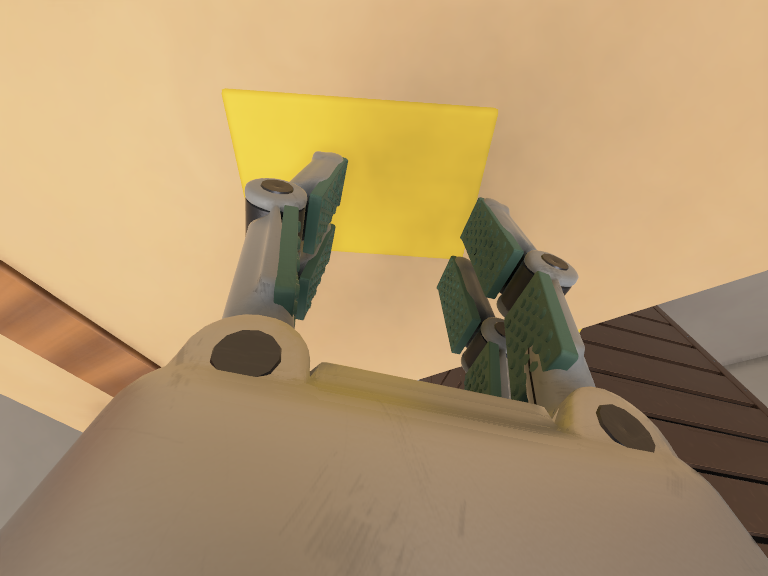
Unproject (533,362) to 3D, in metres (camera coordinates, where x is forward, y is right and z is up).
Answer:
(0.067, 0.033, -0.016)

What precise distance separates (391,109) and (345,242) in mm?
79

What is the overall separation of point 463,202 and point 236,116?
0.129 meters

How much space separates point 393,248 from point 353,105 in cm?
8.2

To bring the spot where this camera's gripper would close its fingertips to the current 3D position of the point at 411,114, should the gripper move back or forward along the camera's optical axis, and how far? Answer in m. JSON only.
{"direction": "forward", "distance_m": 0.023}

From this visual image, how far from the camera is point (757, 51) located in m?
0.133

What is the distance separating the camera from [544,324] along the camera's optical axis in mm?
70

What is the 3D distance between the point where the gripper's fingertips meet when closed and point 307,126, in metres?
0.085

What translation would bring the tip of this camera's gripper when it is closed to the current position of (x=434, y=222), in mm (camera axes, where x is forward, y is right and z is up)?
(57, 25, 23)

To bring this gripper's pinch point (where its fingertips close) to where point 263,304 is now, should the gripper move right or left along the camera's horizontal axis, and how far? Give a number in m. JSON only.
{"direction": "left", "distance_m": 0.027}

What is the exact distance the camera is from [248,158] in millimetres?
166

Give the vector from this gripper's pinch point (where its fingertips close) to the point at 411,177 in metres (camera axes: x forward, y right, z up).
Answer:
(0.041, 0.009, 0.045)

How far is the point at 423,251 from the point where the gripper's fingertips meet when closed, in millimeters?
72

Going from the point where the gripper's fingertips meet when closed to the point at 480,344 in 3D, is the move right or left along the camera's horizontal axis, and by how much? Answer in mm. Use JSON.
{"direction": "right", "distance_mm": 29}

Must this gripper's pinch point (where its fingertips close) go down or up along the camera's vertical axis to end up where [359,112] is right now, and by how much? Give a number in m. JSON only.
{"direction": "up", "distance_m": 0.071}

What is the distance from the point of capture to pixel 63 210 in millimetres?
190

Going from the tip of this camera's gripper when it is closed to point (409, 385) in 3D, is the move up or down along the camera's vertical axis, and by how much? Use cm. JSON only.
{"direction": "down", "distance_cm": 3.2}

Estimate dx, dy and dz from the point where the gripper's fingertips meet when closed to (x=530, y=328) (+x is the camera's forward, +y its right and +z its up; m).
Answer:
(-0.053, 0.030, -0.027)

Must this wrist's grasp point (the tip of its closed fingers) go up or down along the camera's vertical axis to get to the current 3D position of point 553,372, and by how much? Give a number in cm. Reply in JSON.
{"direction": "down", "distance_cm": 3.4}

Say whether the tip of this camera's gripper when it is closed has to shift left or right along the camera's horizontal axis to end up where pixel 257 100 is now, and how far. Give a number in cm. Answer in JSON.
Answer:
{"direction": "left", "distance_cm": 6.8}
